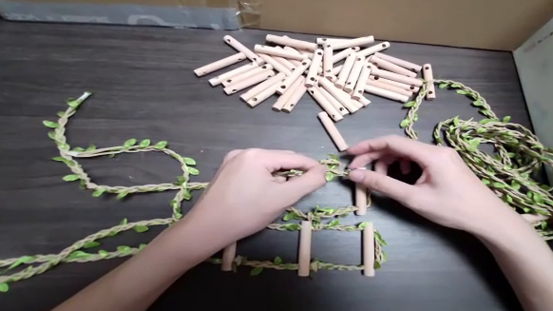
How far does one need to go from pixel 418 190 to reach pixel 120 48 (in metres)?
0.372

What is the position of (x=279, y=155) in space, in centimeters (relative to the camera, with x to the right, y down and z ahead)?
(0.3, 0.0, 25.0)

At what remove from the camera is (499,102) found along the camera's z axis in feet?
1.060

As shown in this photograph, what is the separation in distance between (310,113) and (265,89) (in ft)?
0.195

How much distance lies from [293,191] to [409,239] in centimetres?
14.4

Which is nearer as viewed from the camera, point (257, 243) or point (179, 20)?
point (257, 243)

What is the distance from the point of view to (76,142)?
334mm

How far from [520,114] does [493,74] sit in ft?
0.247

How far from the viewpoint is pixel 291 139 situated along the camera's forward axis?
323 millimetres

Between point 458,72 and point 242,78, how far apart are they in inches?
10.22

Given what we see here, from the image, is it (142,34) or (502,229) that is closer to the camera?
(502,229)

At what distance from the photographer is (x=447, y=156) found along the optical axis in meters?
0.223

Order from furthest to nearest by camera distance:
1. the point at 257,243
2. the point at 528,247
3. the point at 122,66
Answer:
the point at 122,66 > the point at 257,243 > the point at 528,247

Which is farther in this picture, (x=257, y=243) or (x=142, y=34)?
(x=142, y=34)

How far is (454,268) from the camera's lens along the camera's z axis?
0.890ft

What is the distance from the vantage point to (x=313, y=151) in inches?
12.61

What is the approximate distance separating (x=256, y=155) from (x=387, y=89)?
192 millimetres

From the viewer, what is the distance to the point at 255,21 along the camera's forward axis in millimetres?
355

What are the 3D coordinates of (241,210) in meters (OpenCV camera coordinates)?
(-0.023, 0.052, 0.227)

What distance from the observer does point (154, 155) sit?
0.322 meters

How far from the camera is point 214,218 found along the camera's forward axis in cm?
22.5

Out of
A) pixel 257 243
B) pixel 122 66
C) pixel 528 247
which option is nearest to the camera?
pixel 528 247

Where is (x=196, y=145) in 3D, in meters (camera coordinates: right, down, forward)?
(-0.079, -0.014, 0.325)
